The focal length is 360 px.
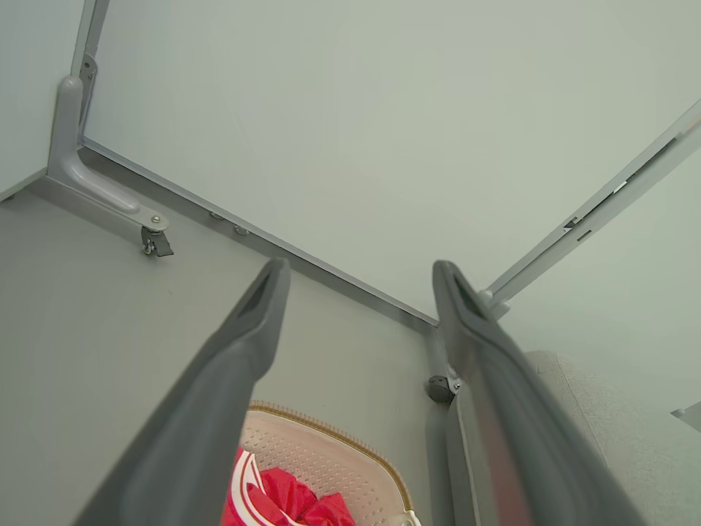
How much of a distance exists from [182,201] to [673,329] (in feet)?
4.44

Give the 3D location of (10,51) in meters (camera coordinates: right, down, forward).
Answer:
(-0.393, -0.244, 0.380)

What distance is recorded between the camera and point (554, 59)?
585 millimetres

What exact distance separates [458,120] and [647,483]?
62.4 centimetres

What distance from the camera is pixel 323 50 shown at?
0.58m

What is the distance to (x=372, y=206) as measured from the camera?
0.76 metres

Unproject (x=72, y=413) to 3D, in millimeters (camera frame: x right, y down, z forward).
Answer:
(-366, 199, 461)

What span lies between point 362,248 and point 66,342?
1.861 feet

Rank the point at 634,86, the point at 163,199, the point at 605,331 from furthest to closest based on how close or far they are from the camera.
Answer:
1. the point at 605,331
2. the point at 163,199
3. the point at 634,86

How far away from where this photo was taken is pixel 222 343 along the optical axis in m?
0.08

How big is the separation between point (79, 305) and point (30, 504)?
0.28 metres

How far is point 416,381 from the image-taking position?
0.87m

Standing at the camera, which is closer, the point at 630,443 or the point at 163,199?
the point at 630,443

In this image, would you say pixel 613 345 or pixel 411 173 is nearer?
pixel 411 173

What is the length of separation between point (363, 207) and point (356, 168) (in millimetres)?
88

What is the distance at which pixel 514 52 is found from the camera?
0.58m

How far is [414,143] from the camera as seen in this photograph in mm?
677

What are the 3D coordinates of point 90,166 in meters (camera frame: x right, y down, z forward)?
(-0.556, -0.206, 0.741)

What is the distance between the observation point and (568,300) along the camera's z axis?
910mm

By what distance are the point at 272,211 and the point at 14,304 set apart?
1.489 ft

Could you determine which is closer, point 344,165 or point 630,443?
point 630,443

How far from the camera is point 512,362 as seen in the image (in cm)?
7.2

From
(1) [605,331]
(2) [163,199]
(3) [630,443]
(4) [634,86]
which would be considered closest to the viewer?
(3) [630,443]
